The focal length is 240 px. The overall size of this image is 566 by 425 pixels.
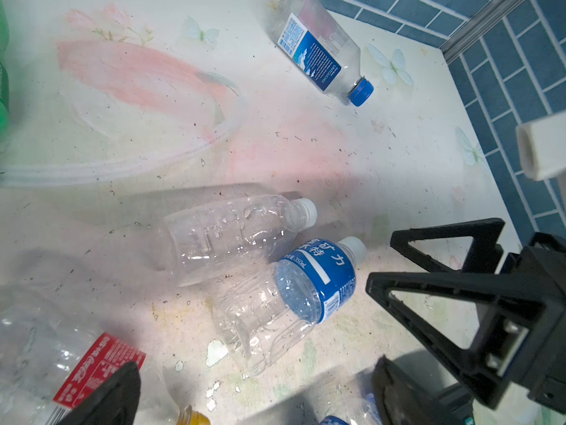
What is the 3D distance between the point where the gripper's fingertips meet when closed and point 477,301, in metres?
0.115

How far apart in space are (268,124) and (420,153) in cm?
29.4

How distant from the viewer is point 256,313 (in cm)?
22.3

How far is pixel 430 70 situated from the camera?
57.7 centimetres

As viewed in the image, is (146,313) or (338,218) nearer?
(146,313)

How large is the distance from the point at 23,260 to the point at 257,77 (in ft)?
0.999

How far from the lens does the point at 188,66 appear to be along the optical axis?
27.8cm

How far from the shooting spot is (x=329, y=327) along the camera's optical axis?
0.257m

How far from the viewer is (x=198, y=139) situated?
0.254 meters

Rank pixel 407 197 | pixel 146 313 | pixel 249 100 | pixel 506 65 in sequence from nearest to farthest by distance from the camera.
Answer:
1. pixel 146 313
2. pixel 249 100
3. pixel 407 197
4. pixel 506 65

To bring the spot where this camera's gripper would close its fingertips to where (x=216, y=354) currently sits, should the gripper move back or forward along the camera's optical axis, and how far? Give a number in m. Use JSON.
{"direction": "forward", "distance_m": 0.106}

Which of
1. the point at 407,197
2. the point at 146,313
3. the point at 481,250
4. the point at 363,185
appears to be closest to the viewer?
the point at 146,313

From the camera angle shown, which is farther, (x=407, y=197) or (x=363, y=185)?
(x=407, y=197)

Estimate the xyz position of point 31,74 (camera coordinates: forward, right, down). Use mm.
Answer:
(195, -223, -115)

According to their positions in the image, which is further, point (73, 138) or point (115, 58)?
point (115, 58)

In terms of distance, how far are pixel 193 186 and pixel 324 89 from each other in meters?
0.243

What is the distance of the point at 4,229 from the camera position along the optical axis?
15.2 cm

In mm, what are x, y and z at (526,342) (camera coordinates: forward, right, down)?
(102, 94, 48)

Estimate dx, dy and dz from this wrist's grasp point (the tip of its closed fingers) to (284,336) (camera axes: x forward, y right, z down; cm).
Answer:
(14.1, 1.3, 5.7)

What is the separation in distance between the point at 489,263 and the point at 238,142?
0.249m

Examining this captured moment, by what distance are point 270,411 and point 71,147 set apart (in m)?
0.281

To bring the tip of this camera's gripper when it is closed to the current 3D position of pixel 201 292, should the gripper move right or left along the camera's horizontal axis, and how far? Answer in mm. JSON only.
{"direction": "left", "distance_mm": 64}

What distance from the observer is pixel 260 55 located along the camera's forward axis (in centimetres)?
34.0

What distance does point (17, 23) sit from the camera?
0.203 metres

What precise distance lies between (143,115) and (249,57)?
169 millimetres

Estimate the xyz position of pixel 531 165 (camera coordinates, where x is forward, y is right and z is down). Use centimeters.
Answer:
(14.3, 12.8, -2.2)

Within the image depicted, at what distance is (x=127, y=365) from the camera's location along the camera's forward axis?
7.8 centimetres
